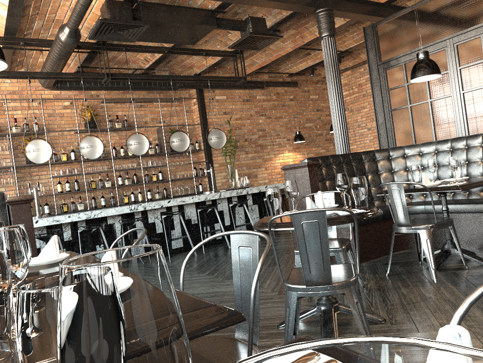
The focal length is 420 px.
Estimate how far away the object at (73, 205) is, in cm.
784.8
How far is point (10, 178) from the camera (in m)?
7.201
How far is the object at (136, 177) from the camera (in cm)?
853.0
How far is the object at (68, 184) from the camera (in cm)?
785.6
